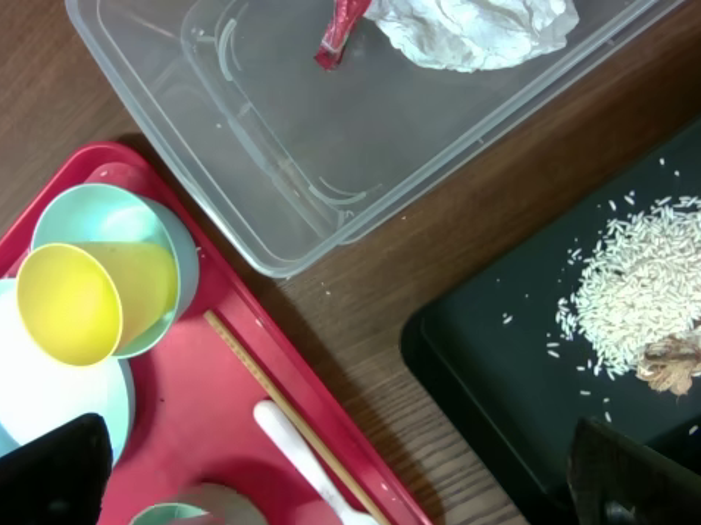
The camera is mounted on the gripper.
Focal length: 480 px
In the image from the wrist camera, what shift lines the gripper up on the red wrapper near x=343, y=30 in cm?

right by 0.1, then up by 8.0

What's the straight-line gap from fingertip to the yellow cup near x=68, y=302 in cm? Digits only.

26.2

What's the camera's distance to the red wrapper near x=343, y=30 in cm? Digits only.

28.5

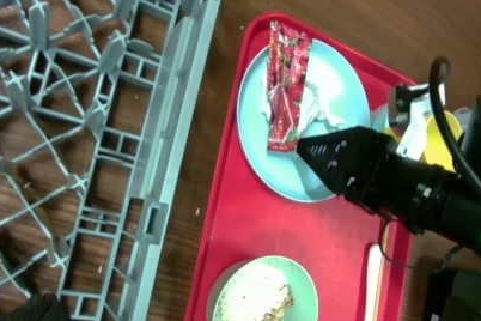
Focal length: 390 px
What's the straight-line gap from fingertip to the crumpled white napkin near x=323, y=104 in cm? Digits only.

40.2

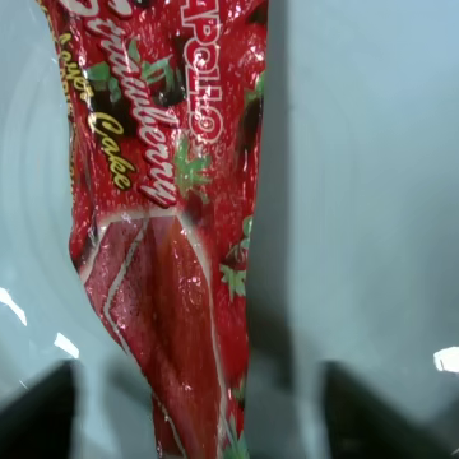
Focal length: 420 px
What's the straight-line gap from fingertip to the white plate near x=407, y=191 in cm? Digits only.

6.5

